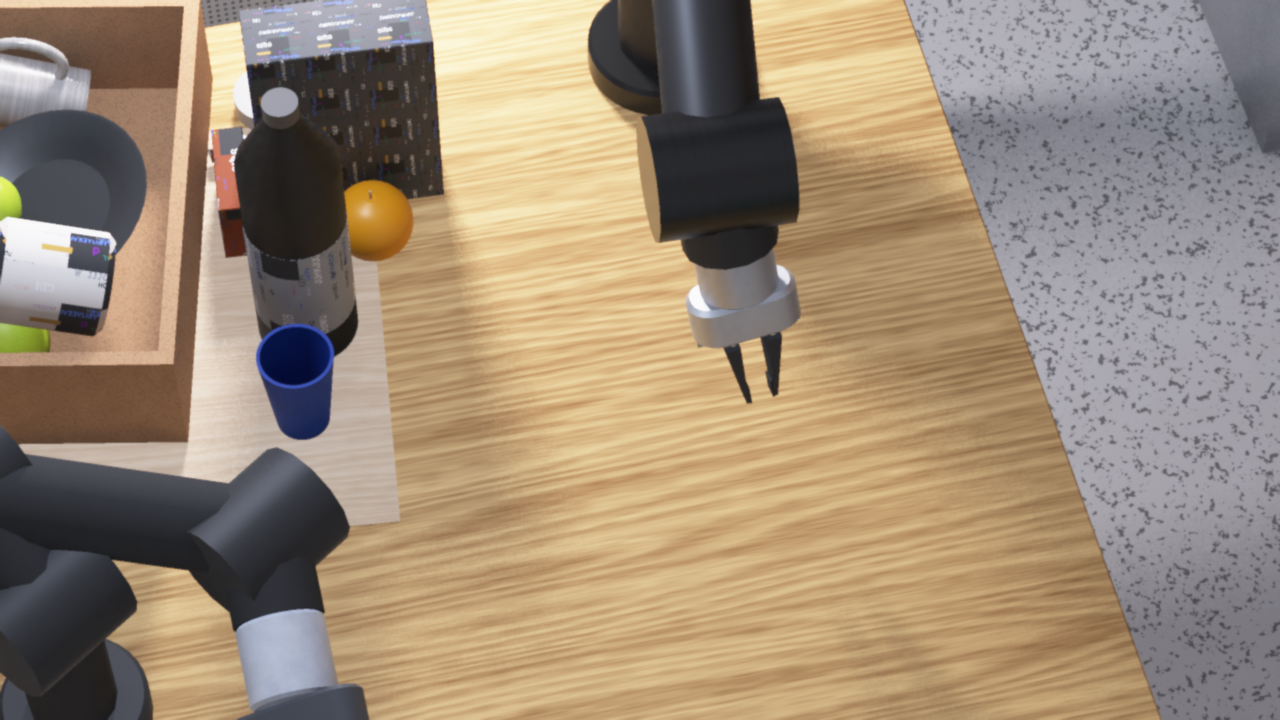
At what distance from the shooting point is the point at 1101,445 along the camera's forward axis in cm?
366.5

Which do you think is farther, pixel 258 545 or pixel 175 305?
pixel 175 305

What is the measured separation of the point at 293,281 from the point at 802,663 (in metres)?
0.53

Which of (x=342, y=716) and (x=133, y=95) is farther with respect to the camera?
(x=133, y=95)

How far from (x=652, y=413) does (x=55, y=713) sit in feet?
1.92

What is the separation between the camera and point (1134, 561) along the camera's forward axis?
3.58 metres

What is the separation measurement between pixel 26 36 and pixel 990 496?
961 millimetres

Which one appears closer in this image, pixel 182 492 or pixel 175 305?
pixel 182 492

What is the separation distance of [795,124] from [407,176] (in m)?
0.36

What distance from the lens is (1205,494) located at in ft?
11.91

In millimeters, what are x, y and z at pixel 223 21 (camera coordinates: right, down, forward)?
(-440, -357, 3517)

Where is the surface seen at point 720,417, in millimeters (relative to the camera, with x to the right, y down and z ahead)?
(70, 50, 2883)

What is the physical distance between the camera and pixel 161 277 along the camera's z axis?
9.700 ft

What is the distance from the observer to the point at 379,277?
296.4 cm

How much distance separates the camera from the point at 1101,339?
3.74 metres

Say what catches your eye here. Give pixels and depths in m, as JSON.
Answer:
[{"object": "box", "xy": [227, 189], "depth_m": 2.926}]

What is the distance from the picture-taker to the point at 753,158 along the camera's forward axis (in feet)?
8.55

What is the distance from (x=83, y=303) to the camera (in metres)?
2.77
